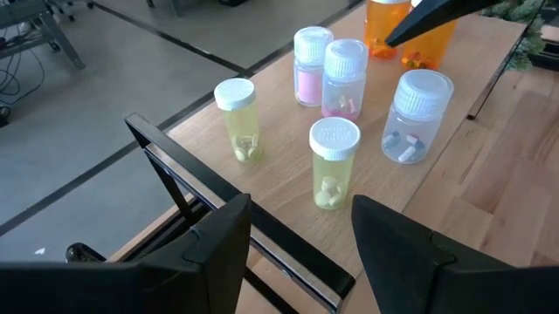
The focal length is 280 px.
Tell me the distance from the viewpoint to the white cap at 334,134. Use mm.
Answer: Somewhere near 150 millimetres.
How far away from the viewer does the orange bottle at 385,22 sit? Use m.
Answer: Around 0.279 metres.
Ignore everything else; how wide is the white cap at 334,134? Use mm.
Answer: Maybe 26 millimetres.
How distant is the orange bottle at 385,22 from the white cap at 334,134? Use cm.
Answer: That's roughly 19.4 centimetres.
